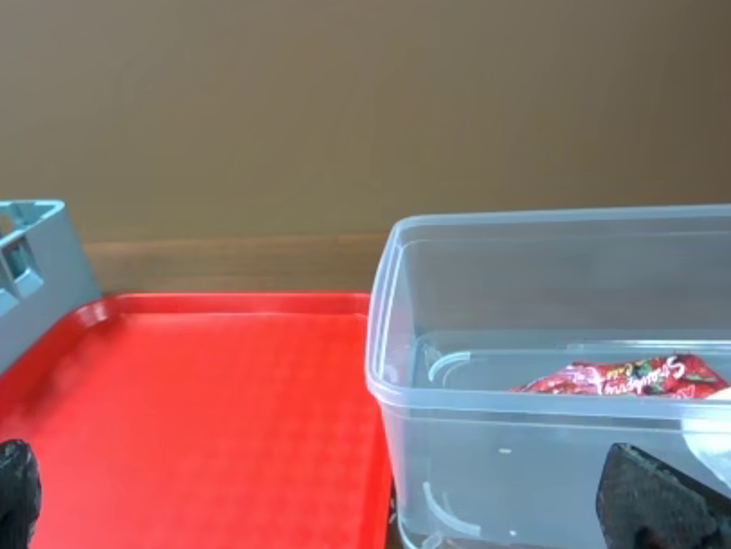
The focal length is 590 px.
State the distance between the gripper fingertips and the red wrapper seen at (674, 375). (Unit: mm) Roughly is fine. Tell me briefly.

About 330 mm straight-line.

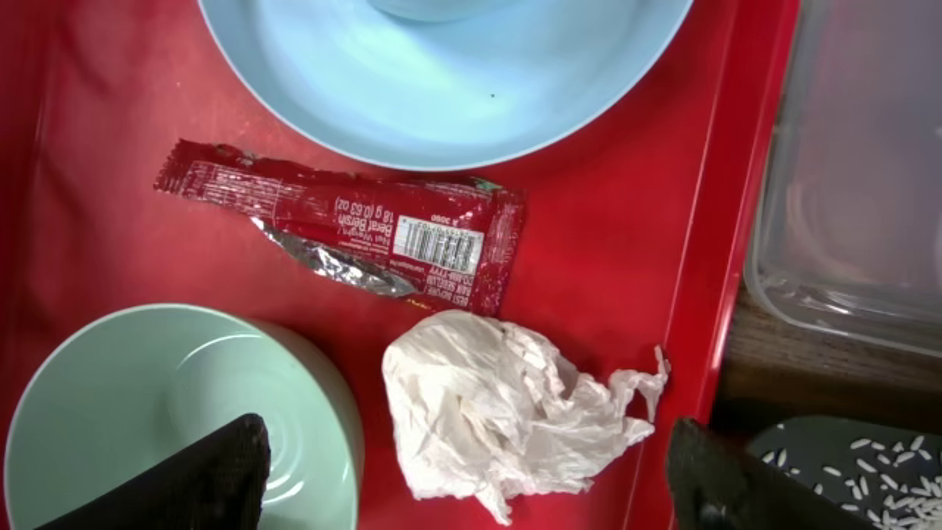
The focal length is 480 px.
State the distance between the gripper fingertips and the green bowl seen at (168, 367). (Unit: mm) Roughly is fine. Tell me briefly.

About 148 mm straight-line.

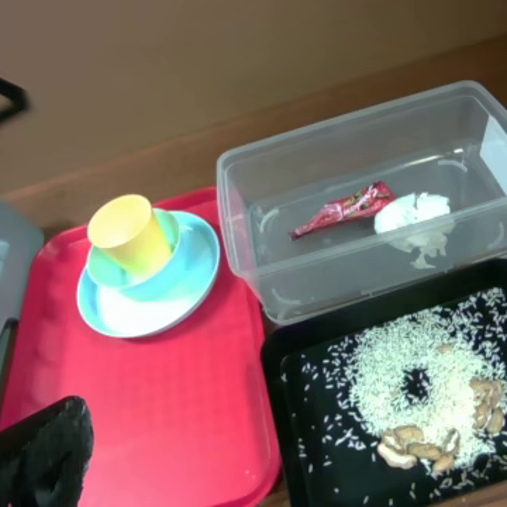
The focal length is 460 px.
State the distance between the gripper fingertips and the black tray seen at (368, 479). (Unit: mm) Roughly is fine. Tell me briefly.

About 342 mm straight-line.

